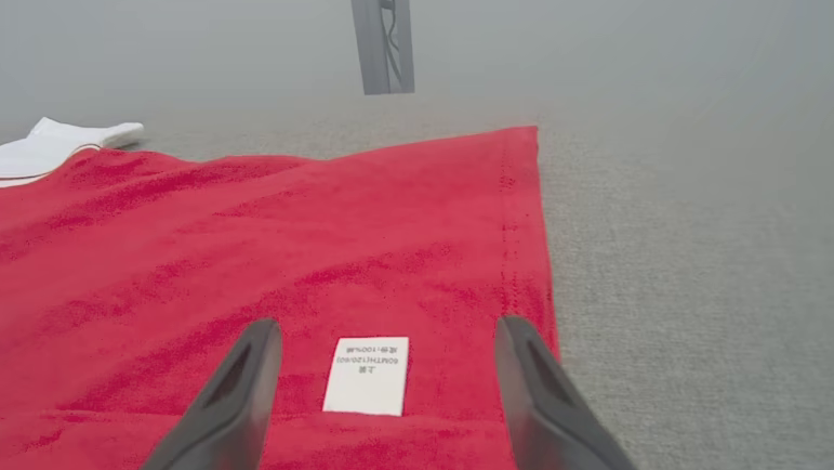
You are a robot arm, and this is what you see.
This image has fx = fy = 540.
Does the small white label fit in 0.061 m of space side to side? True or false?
True
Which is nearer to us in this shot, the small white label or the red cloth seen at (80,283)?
The small white label
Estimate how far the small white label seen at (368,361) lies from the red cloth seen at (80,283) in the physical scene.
Roughly 0.146 m
